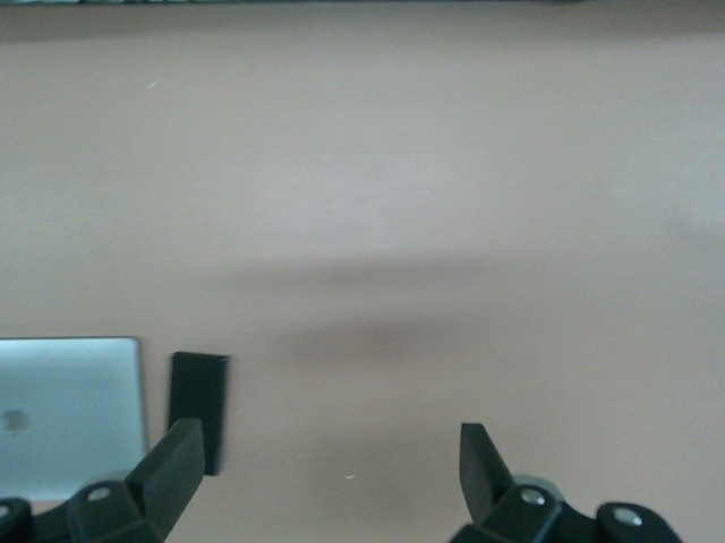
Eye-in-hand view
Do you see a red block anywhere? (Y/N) N
Give the pixel coordinates of a phone. column 198, row 397
